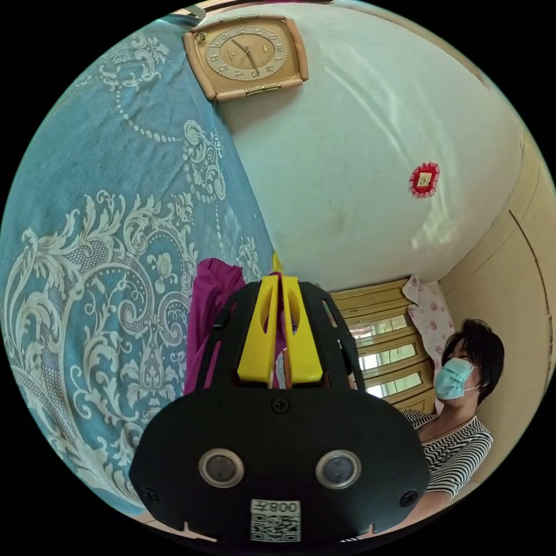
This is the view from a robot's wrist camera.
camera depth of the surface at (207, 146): 0.388 m
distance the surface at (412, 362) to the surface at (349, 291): 1.454 m
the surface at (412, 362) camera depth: 1.668 m
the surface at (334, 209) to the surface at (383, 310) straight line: 1.745 m
